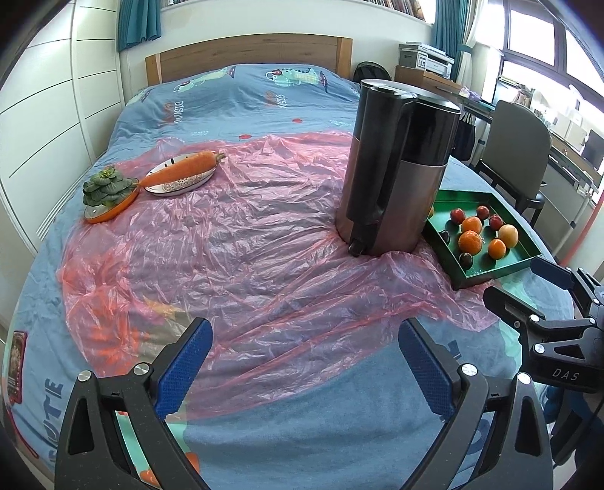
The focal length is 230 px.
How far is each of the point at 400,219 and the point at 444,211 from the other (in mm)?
216

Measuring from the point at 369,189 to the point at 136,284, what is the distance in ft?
1.078

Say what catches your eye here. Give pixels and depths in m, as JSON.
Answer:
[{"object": "carrot", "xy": [181, 169], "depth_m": 0.440}, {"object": "orange dish", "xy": [110, 212], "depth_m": 0.370}]

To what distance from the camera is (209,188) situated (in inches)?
16.84

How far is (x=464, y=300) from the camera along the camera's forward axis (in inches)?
10.36

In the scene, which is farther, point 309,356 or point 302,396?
point 309,356

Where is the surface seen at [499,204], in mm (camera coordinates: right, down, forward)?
(491, -126, 416)

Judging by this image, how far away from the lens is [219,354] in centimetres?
22.1

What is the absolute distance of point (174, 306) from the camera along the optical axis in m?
0.258

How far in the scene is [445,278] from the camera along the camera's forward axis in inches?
11.57

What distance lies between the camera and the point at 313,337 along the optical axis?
24.2 cm

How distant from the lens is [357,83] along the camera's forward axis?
4.568ft

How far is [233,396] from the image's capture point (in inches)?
7.60

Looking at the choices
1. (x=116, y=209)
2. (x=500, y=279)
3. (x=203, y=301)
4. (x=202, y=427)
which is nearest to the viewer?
(x=202, y=427)

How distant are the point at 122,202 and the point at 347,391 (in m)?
0.547

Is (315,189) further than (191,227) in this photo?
Yes

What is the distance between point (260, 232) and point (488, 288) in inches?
11.84

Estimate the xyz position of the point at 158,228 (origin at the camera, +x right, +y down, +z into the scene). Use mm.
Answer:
(-256, -46, 350)
